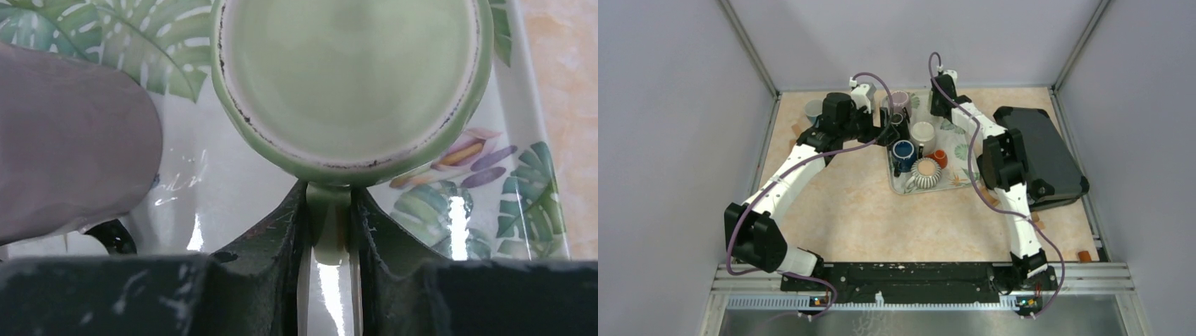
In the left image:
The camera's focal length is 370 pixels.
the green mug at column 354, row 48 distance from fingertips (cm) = 7.0
